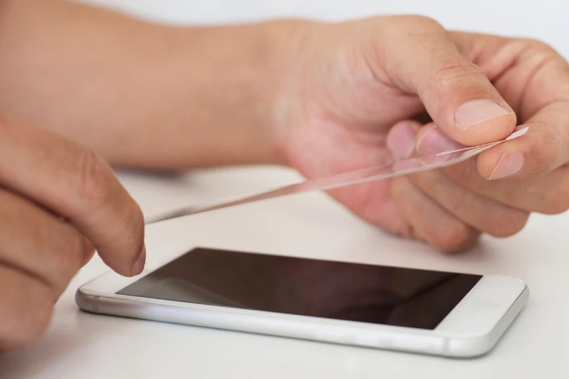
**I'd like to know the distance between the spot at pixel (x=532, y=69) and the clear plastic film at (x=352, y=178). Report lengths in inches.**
Roughly 3.4 inches.

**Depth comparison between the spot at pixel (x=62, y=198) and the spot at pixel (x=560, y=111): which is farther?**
It's the spot at pixel (x=560, y=111).

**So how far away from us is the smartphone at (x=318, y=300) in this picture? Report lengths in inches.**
Maybe 10.9 inches.

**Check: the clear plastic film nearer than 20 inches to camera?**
yep

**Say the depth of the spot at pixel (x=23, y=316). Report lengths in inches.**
Roughly 9.6 inches from the viewpoint.

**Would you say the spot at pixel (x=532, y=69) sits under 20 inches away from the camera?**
yep

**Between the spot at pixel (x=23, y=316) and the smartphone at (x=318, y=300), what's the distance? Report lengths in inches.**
roughly 3.3 inches

